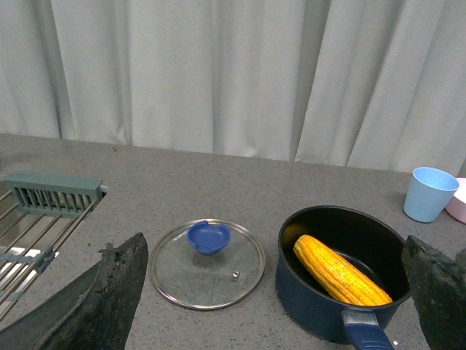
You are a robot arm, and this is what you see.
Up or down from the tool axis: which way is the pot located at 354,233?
It's down in the gripper's frame.

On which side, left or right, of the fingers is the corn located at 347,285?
Looks like right.

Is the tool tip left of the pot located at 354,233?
Yes.

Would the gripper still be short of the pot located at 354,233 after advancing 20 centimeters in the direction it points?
Yes.

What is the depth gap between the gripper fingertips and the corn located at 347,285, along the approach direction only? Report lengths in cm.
17 centimeters.

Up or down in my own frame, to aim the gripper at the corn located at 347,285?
You'd move down.

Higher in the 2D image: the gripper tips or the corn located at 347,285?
The gripper tips are higher in the 2D image.

